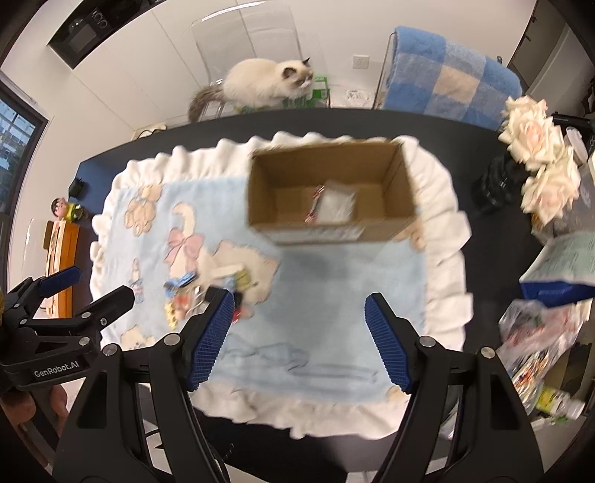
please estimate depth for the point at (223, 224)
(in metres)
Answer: The point at (223, 224) sits about 0.408 m away.
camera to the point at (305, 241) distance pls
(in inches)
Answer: It's about 13.4 in away.
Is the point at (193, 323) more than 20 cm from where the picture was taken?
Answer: No.
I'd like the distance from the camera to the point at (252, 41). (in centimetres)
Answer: It's 83.8 cm away.
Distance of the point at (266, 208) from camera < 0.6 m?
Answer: Yes.
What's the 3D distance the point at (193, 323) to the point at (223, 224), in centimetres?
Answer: That's roughly 34.3 cm.
